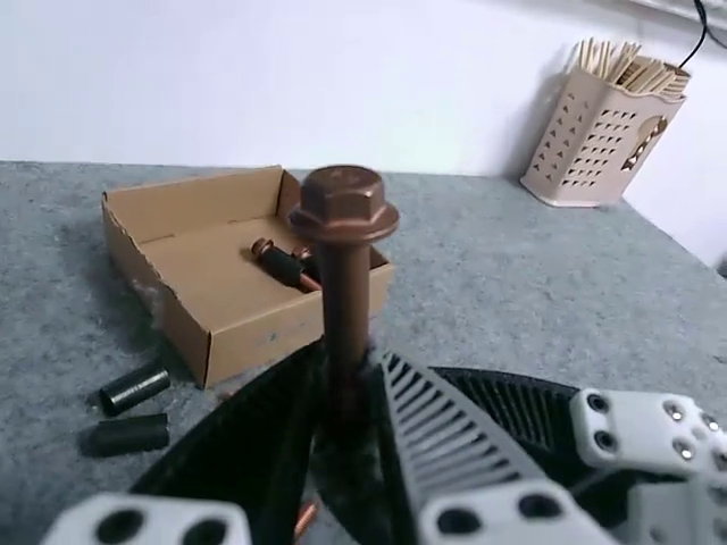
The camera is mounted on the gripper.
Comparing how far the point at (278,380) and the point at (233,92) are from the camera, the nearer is the point at (278,380).
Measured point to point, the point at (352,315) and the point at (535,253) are 486 mm apart.
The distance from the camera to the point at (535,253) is 558 mm.
